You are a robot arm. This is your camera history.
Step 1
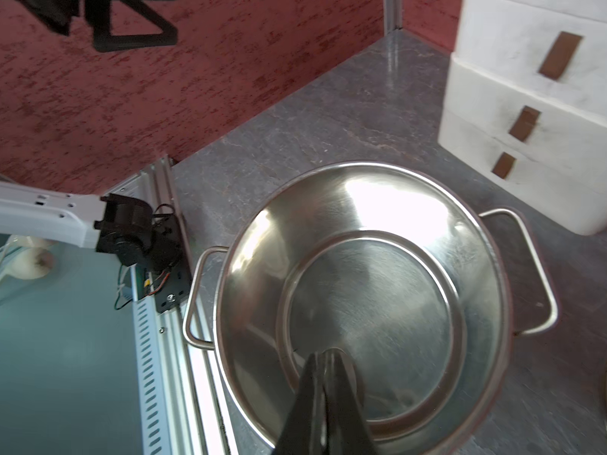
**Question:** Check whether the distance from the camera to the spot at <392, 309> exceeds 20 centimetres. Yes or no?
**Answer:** yes

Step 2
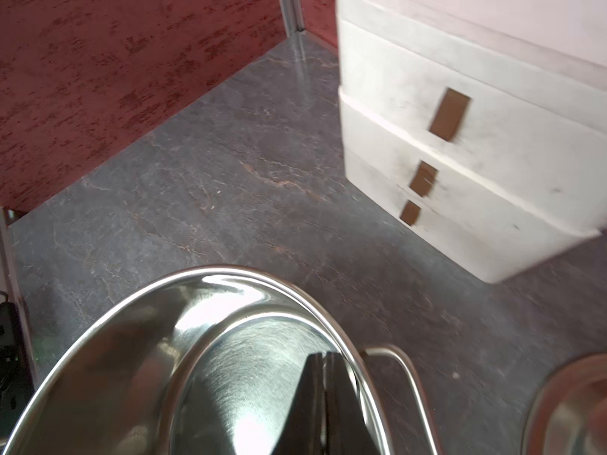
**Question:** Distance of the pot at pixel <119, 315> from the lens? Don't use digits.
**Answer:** twenty-two centimetres

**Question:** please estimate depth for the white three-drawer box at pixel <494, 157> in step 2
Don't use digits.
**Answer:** nineteen centimetres

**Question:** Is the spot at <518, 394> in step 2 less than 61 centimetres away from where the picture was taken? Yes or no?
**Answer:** yes

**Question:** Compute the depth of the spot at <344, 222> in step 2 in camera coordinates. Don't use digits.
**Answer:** thirty-nine centimetres

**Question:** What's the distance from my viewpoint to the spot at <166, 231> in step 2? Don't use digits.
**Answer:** forty-five centimetres

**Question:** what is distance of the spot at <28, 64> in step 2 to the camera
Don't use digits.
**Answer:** forty-four centimetres

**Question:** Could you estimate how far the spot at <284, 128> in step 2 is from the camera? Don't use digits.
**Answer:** forty-nine centimetres

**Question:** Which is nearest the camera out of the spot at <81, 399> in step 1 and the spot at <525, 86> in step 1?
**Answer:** the spot at <525, 86> in step 1

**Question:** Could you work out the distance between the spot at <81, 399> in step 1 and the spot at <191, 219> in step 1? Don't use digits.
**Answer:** thirty-three centimetres

